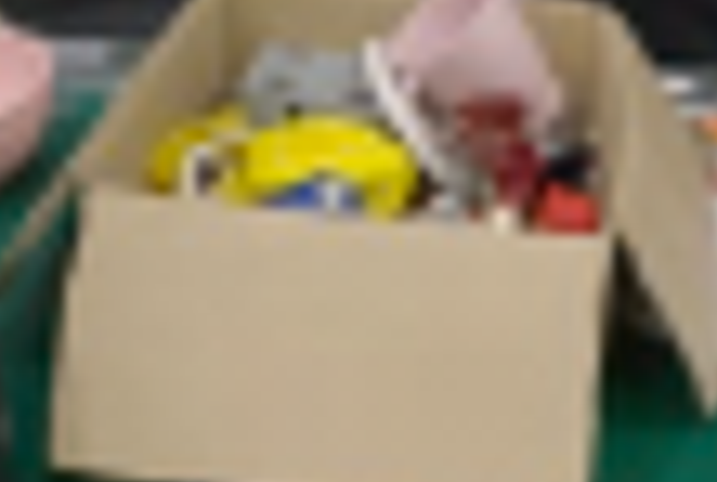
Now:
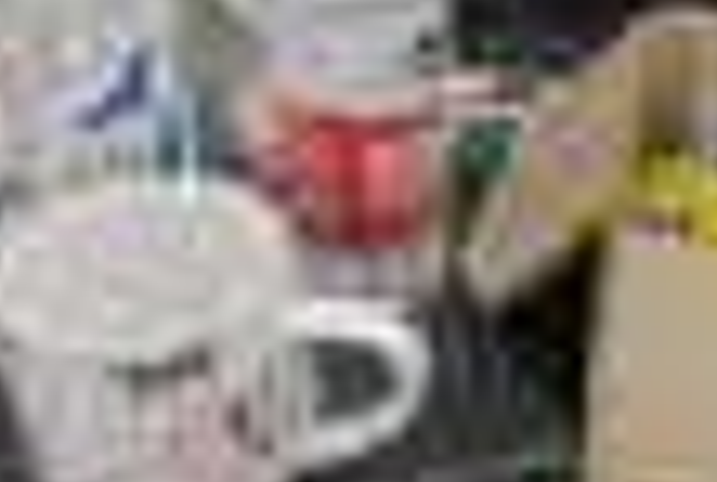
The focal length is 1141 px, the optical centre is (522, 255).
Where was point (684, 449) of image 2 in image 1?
[143, 389]
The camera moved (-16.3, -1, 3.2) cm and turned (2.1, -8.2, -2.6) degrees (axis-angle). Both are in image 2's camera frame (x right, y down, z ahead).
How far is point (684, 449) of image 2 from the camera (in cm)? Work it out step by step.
Match in image 1: (143, 389)
Lens distortion: too large to triangulate
Depth by eye: about 45.5 cm
